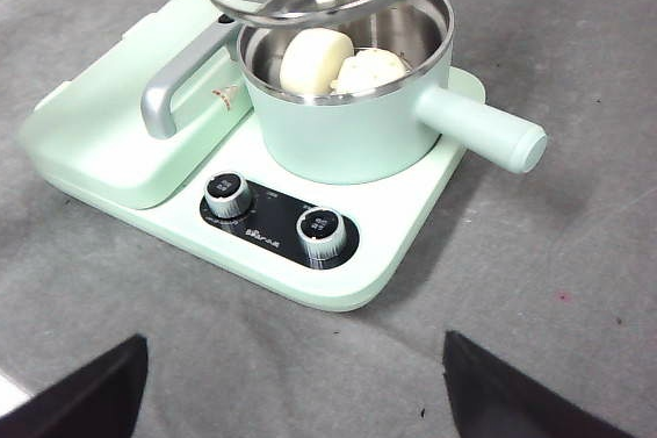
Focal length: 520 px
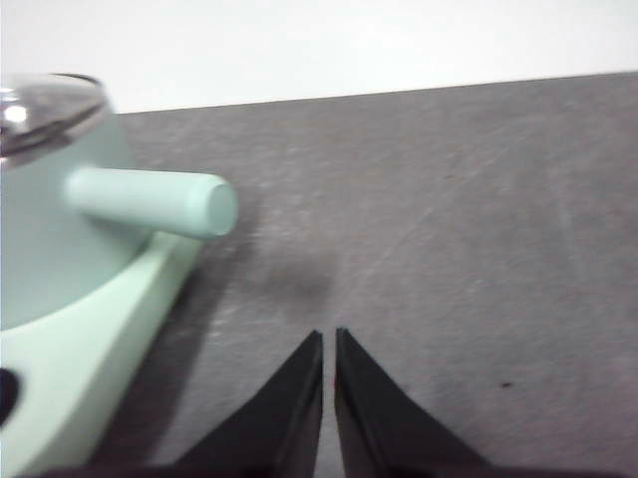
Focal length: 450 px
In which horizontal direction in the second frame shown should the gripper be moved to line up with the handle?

Left

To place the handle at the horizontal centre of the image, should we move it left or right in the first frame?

Left

